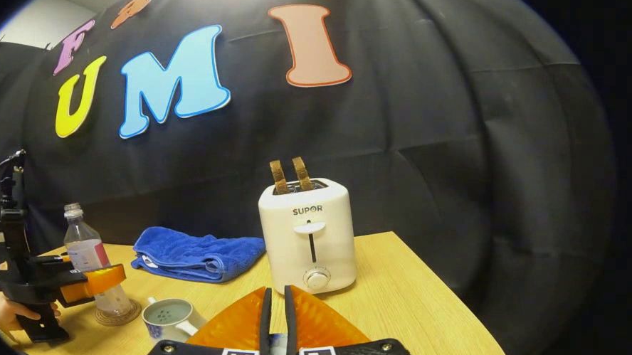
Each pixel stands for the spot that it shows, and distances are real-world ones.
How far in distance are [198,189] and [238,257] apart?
225 mm

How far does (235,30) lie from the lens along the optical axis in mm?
461

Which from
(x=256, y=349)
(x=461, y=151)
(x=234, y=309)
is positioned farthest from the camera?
(x=461, y=151)

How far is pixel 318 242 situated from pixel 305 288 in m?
0.08

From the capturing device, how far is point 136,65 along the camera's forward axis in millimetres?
442

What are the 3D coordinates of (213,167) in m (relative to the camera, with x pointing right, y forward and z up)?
(-0.238, 0.490, 0.029)

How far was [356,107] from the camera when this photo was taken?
0.50 meters

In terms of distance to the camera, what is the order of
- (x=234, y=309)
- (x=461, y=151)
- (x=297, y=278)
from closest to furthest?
(x=234, y=309)
(x=297, y=278)
(x=461, y=151)

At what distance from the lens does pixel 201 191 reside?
495mm

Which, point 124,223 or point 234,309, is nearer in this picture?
point 234,309

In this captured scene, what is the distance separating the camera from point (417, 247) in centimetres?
48.9

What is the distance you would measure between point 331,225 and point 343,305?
12.8cm

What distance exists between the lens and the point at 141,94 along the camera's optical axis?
1.476 ft

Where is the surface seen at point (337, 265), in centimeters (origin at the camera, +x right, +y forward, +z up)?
(3.2, 27.7, -12.8)

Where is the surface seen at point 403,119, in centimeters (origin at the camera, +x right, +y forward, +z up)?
(20.7, 48.6, 15.0)

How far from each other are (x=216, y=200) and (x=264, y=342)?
48.7cm

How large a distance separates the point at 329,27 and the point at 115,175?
0.76 meters

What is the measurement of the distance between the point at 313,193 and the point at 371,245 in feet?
0.81

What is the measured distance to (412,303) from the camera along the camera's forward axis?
0.23 metres

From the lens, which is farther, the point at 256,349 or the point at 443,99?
the point at 443,99

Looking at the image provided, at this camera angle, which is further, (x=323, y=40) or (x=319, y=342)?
(x=323, y=40)

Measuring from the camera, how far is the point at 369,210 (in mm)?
513

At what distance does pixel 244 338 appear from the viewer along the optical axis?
0.07 meters
